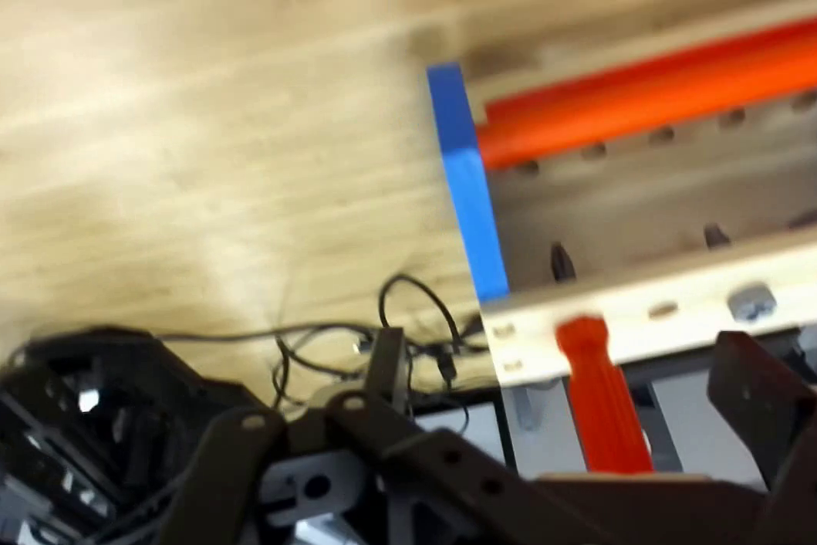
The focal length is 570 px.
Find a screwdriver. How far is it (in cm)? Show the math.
Pixel: (605, 406)
Edges: (571, 408), (629, 390)
Size in pixels = √((629 - 571)² + (408 - 390)²) = 61 px
True size ≈ 2.6 cm
Distance from the camera = focal length · true size / size in pixels = 570 · 2.6 / 61 = 24.3 cm
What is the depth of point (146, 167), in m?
0.312
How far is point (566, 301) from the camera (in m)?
0.251
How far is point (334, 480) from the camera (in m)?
0.115
